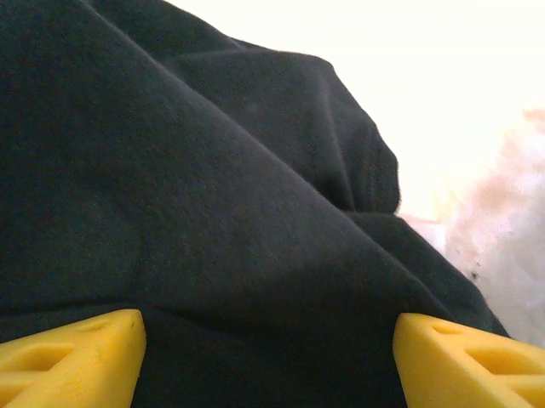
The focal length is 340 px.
How much distance separates the camera from the spot at pixel [291, 201]? Answer in a sentence.
By my estimate, the spot at pixel [291, 201] is 3.9 in from the camera.
the depth at the spot at pixel [381, 90]? Answer in a sentence.
The spot at pixel [381, 90] sits 7.7 in from the camera.
The spot at pixel [381, 90] and the spot at pixel [484, 202]: distance? Answer in a sentence.
Taking depth into account, the spot at pixel [381, 90] and the spot at pixel [484, 202] are 3.5 in apart.
What's the length of the vector from the spot at pixel [323, 359] to the spot at pixel [238, 371]? Answer in a sentence.
The distance separating the spot at pixel [323, 359] and the spot at pixel [238, 371] is roughly 1.0 in.
For this image, is the spot at pixel [238, 371] less than 9 in away from the camera?
yes
What depth does the camera see the spot at pixel [323, 359] at? Answer in a sentence.
The distance between the lens and the spot at pixel [323, 359] is 3.9 in.
What distance is the spot at pixel [484, 202] from the camera at? Answer in a sentence.
The distance from the camera to the spot at pixel [484, 202] is 7.6 in.
